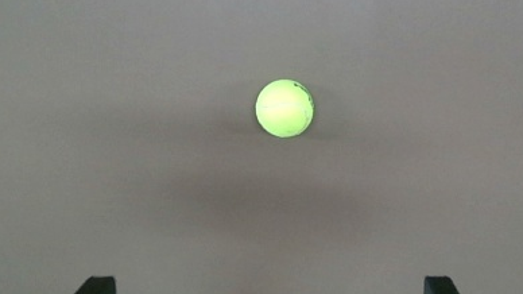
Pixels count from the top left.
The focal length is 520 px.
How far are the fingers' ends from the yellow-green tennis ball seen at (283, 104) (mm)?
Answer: 420 millimeters.
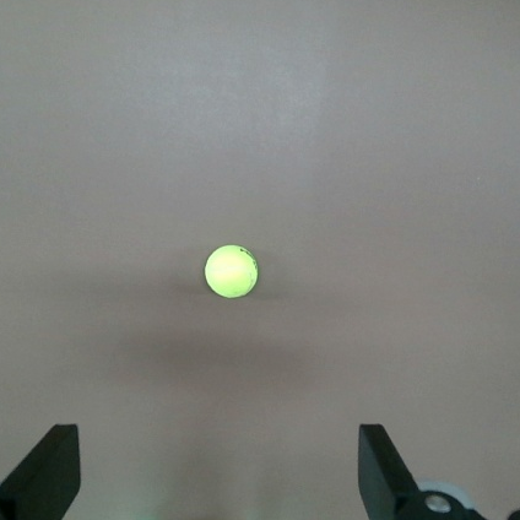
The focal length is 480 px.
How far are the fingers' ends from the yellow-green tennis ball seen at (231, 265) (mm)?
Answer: 420 millimeters.
